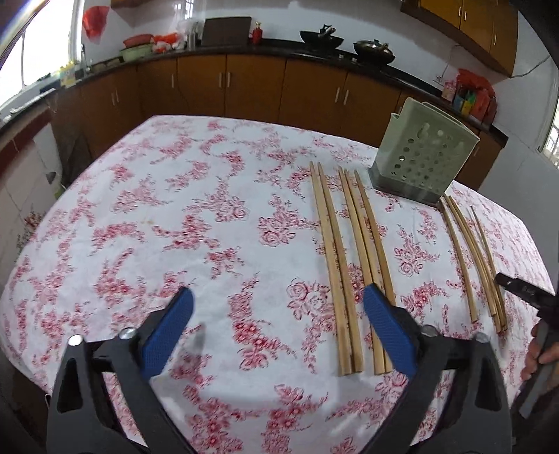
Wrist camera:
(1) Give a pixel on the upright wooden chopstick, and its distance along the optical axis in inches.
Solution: This photo doesn't show any upright wooden chopstick.
(2) What's the depth to the spot at <205, 88>? Use a full sentence.
Solution: From the lens, the spot at <205, 88> is about 46.6 inches away.
